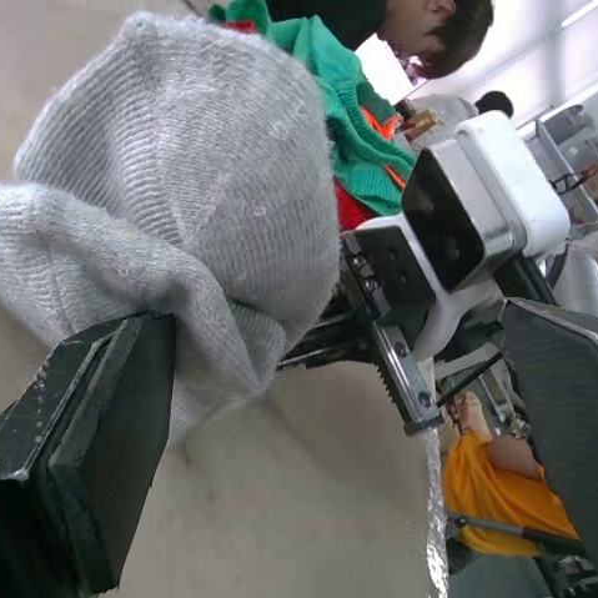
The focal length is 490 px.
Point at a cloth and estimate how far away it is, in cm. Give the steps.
Pixel: (174, 187)
Endpoints: (44, 338), (298, 63)
Size in pixels = √((298 - 44)² + (338 - 63)²) = 374 px
Actual size ≈ 7.6 cm
Depth = focal length × actual size / size in pixels = 490 × 7.6 / 374 = 10.0 cm
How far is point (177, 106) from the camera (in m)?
0.094
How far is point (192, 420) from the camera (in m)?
0.134
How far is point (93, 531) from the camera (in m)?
0.061
